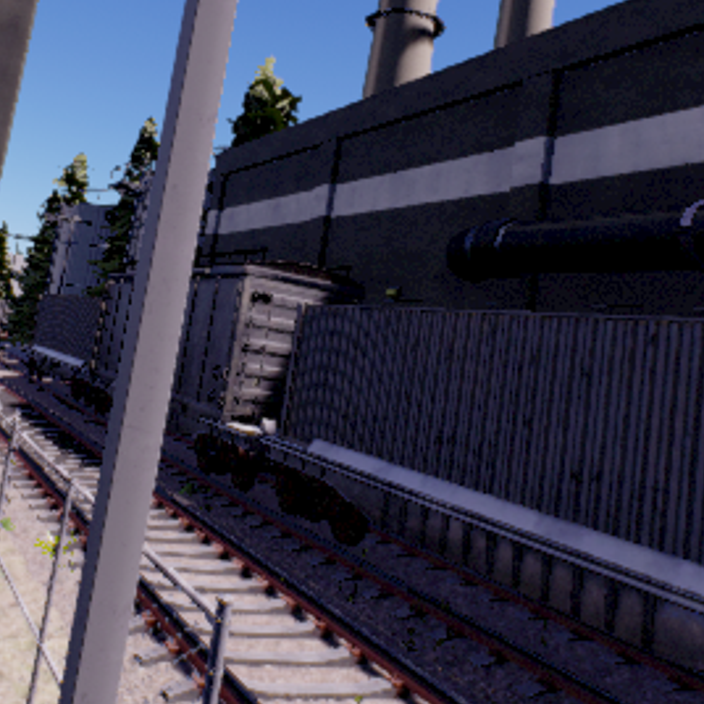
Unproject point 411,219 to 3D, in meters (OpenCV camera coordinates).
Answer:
(1.45, -3.58, 22.13)

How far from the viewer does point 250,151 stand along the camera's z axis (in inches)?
1223

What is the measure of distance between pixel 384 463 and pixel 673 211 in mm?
5999

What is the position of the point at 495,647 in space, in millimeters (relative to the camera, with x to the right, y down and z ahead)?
(1593, 3398, 10998)

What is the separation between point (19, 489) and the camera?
1486 cm

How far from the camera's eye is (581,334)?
1058 centimetres

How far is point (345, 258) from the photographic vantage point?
24.7 m

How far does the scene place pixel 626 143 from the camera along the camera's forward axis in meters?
16.5

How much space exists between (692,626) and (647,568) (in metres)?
0.61

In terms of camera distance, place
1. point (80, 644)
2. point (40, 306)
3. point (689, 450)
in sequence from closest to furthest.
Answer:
point (80, 644) → point (689, 450) → point (40, 306)

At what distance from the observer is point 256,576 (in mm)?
12332

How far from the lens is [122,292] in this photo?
1018 inches

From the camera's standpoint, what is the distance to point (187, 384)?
19.9m

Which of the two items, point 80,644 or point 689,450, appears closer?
point 80,644

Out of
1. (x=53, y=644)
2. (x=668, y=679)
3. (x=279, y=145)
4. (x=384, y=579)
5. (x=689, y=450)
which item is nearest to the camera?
(x=53, y=644)

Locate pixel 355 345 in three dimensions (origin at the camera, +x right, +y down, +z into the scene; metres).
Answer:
(-0.01, -0.20, 14.66)

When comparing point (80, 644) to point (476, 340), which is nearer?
point (80, 644)

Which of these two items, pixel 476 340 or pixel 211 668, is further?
pixel 476 340

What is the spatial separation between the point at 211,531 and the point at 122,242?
143 feet

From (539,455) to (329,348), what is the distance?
5371 mm

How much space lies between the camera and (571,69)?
58.6ft

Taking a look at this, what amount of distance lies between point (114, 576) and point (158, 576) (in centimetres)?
847

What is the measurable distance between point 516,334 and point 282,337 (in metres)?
8.00
